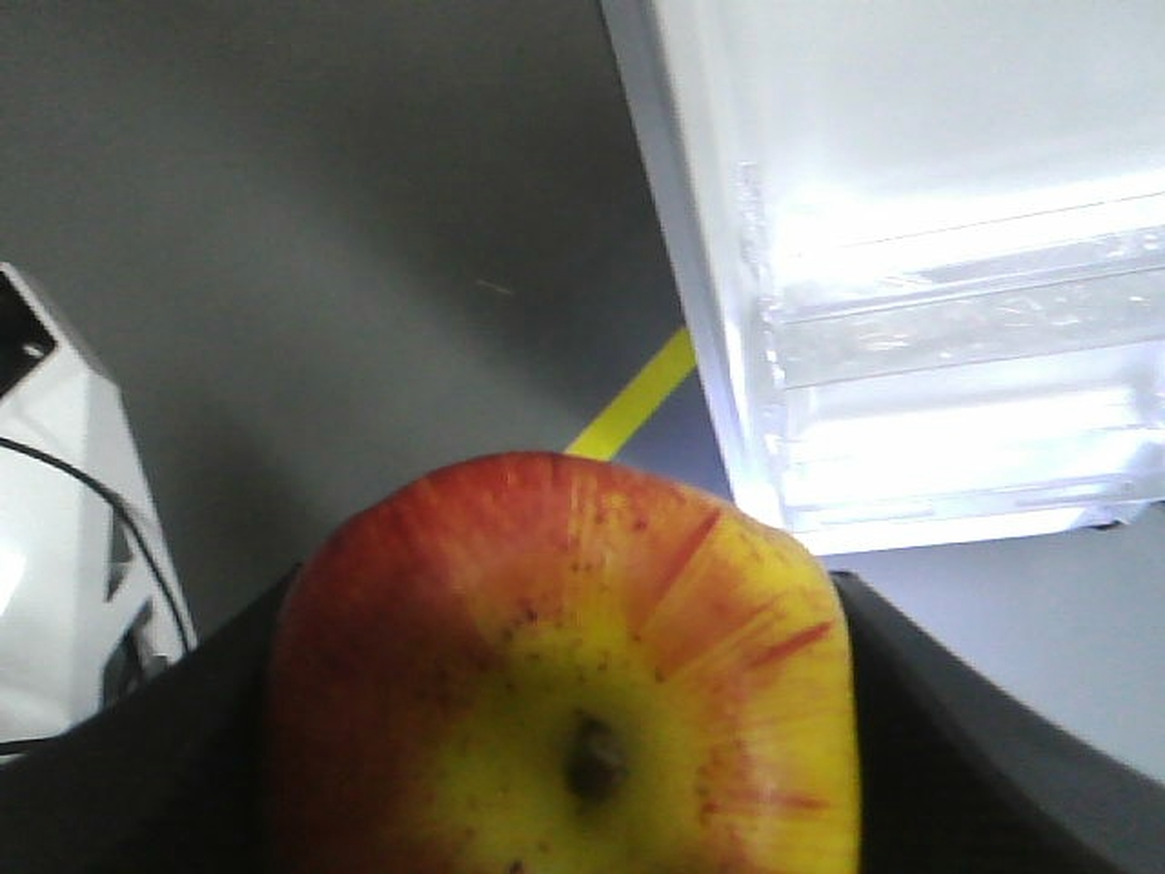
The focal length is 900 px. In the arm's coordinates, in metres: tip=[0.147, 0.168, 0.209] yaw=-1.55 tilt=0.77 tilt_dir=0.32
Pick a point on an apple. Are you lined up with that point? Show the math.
Apple: at (565, 638)
Going straight down, the gripper lands at: (577, 633)
Error right in the picture ≈ 0.008 m
Error up in the picture ≈ -0.004 m
Picture right, in the arm's axes = (cos(yaw), sin(yaw)) = (cos(-1.55), sin(-1.55)) = (0.021, -1.000)
Picture up, in the arm's axes = (-sin(yaw), cos(yaw)) = (1.000, 0.021)
Move = error right * picture right + error up * picture up = 0.008 * (0.021, -1.000) + (-0.004) * (1.000, 0.021) = (-0.004, -0.008) m
Goal = tip + move = (0.147, 0.168) + (-0.004, -0.008) = (0.143, 0.160) m
Length of the move = sqrt((-0.004)^2 + (-0.008)^2) = 0.009 m
Lined up (within 0.02 m)? 0.009 < 0.02, so yes
